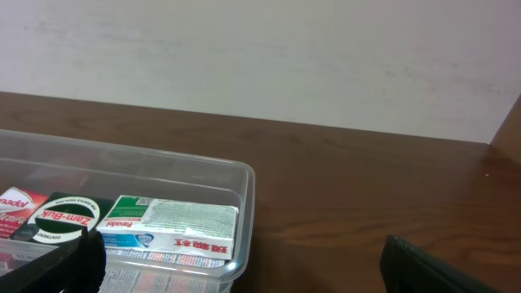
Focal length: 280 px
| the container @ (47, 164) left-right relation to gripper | Left |
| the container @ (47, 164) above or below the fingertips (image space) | Above |
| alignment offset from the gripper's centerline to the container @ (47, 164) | 0.210 m to the left / 0.061 m down |
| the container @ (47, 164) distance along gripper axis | 0.191 m |
